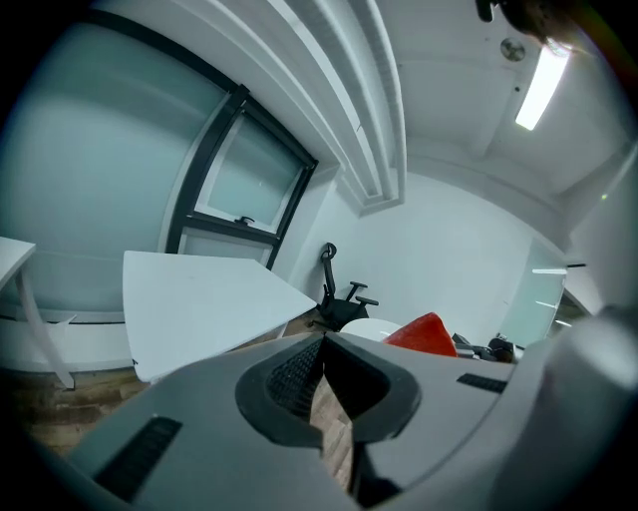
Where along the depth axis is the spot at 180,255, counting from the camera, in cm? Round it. About 60 cm.
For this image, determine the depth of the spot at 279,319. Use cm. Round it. About 54 cm.
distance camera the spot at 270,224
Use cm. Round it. About 134 cm.
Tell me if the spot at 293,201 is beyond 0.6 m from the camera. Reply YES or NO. YES.
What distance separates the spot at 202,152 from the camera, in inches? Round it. About 24 in.
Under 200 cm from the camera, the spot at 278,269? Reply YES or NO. YES.
